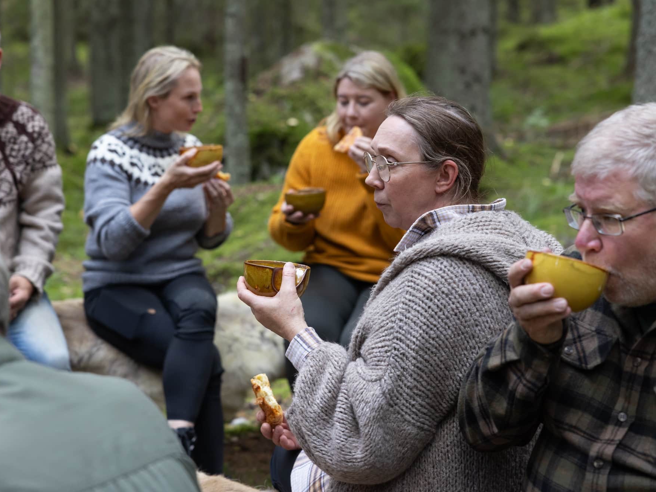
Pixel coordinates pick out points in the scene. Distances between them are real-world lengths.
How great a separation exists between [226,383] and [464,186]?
224 centimetres

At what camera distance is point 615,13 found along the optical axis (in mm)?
20944

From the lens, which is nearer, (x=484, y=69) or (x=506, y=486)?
(x=506, y=486)

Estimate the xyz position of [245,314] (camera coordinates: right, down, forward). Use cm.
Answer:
(-48, 40, 434)

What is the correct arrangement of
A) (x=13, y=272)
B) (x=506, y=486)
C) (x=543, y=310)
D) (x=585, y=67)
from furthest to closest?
(x=585, y=67), (x=13, y=272), (x=506, y=486), (x=543, y=310)

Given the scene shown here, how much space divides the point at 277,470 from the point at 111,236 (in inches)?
58.2

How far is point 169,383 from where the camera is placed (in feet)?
11.4

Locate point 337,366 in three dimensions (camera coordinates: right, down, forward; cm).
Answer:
(3, 32, 199)

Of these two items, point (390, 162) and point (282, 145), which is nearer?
point (390, 162)

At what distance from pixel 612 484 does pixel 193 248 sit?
2679 mm

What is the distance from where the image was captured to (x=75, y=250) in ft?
25.3

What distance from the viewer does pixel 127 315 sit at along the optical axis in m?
3.63

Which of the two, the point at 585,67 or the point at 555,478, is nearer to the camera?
the point at 555,478

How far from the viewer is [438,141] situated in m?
2.32

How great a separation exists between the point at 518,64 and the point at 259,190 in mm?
13182

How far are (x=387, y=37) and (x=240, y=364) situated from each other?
2107cm

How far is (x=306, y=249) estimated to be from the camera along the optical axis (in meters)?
4.20

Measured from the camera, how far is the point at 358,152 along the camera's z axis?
3.67 metres

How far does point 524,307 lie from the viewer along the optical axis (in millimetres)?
1628

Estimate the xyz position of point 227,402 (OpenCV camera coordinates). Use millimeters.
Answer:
(-564, 879, 4187)

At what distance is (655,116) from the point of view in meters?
1.73

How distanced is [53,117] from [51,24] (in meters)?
1.47

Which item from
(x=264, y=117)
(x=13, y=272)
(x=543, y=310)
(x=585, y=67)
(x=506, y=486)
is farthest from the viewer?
(x=585, y=67)
